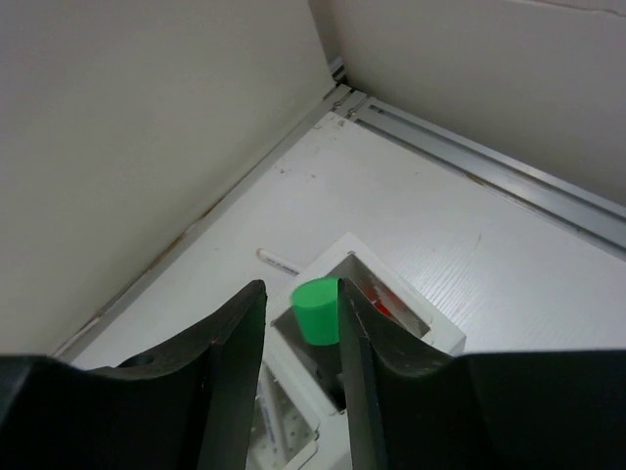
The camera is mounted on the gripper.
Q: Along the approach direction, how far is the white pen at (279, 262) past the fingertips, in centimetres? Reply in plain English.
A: The gripper's remaining advance to be level with the white pen at (279, 262) is 17.8 cm.
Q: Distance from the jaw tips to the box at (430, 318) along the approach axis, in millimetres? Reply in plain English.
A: The fingertips would draw even with the box at (430, 318) after a forward move of 33 mm.
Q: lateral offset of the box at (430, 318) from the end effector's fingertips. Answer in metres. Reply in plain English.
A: Lining my fingers up with the box at (430, 318) takes a sideways move of 0.076 m right.
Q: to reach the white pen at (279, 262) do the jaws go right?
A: No
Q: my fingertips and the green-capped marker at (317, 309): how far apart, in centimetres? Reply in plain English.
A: The green-capped marker at (317, 309) lies roughly 1.3 cm from the fingertips.
